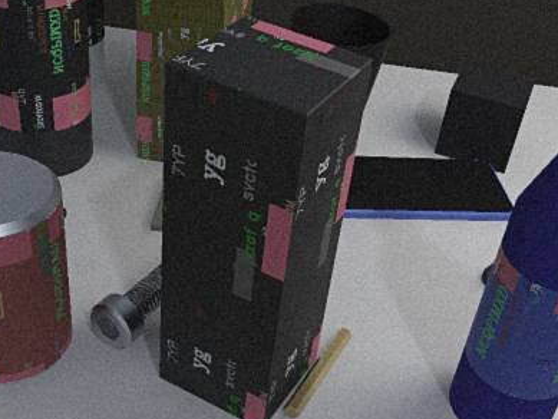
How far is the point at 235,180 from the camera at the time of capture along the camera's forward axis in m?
0.36

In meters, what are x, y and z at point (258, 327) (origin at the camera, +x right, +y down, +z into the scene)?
(-0.010, 0.059, 0.402)

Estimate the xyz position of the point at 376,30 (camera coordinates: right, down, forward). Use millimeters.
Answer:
(85, -154, 711)

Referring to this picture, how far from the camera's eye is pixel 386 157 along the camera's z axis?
0.67 meters

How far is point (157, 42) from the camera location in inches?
22.99

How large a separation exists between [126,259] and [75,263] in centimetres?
3.3

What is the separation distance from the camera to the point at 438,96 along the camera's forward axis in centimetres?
78.3

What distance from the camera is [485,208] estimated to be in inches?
24.59

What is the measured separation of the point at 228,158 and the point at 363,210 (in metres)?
0.26

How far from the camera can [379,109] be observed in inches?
29.53

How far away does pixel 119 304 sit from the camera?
46.7 centimetres

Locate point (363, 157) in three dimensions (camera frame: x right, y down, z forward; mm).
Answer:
(69, -42, 666)

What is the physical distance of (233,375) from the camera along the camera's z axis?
1.413ft

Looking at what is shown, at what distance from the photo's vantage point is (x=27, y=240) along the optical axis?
39.9 cm
